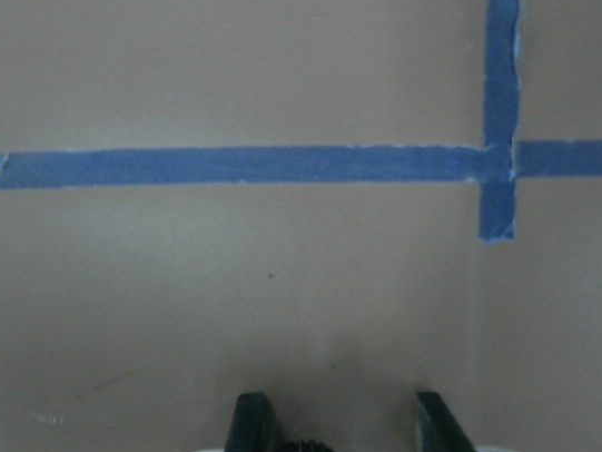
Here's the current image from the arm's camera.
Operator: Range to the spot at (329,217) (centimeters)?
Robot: about 14.4 cm
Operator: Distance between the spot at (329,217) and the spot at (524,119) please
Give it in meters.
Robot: about 0.059 m
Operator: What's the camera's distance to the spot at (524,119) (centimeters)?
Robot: about 14.1 cm
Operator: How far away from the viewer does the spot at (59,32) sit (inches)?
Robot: about 5.5 in
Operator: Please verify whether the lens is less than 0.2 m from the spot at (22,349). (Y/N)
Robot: Y
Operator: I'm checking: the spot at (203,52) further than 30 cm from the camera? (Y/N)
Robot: N
